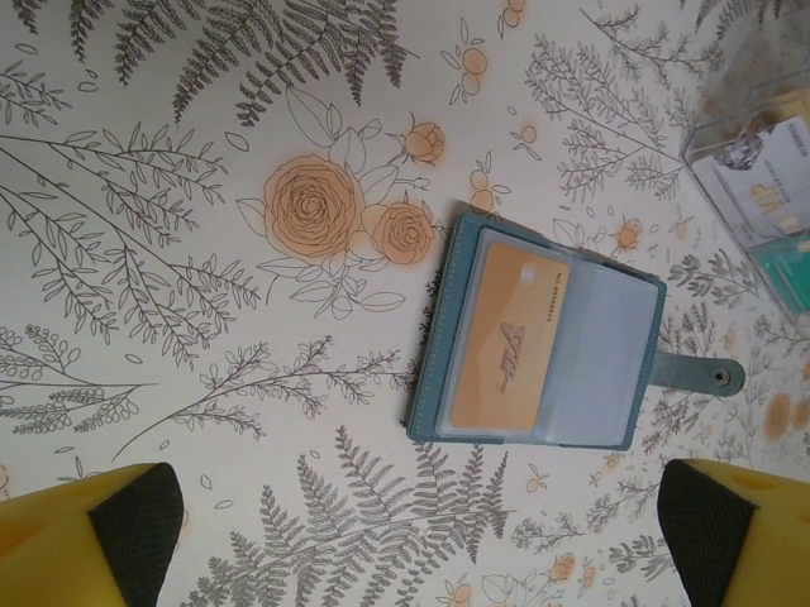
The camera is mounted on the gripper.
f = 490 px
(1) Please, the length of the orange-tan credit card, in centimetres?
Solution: 8.5 cm
